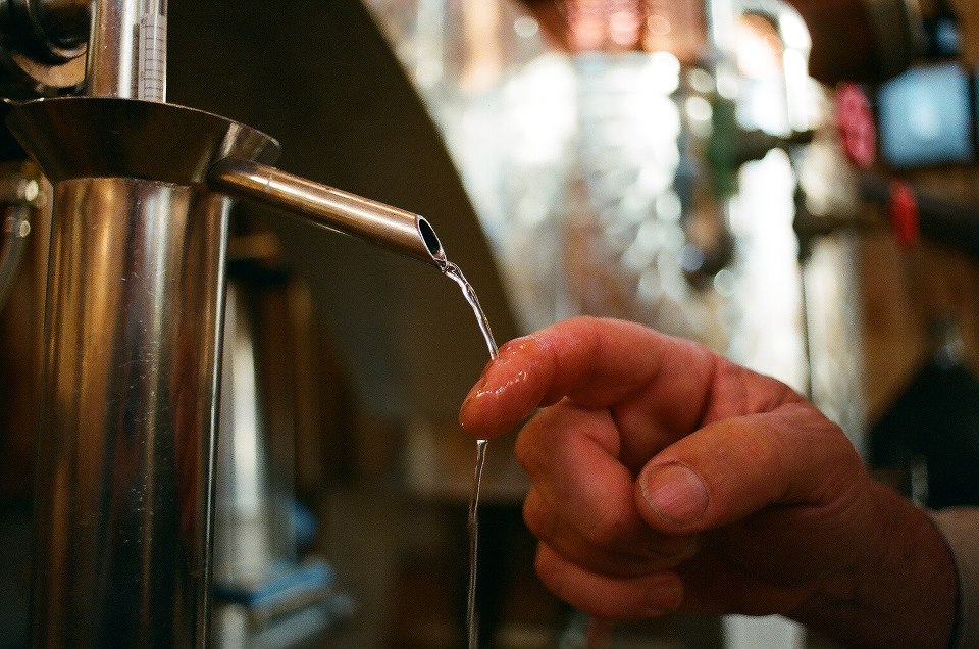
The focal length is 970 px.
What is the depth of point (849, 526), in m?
0.429
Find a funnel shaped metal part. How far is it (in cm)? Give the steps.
Pixel: (132, 140)
Opposite edges: (11, 130), (276, 148)
Size in pixels = √((276 − 11)² + (148 − 130)²) = 266 px
True size ≈ 8.1 cm
Depth = focal length × true size ÷ size in pixels = 970 × 8.1 ÷ 266 = 29.5 cm
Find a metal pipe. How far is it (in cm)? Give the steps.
Pixel: (329, 208)
Opposite edges: (213, 167), (444, 253)
Size in pixels = √((444 − 213)² + (253 − 167)²) = 246 px
True size ≈ 7.5 cm
Depth = focal length × true size ÷ size in pixels = 970 × 7.5 ÷ 246 = 29.6 cm
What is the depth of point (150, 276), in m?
0.296
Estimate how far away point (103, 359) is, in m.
0.292
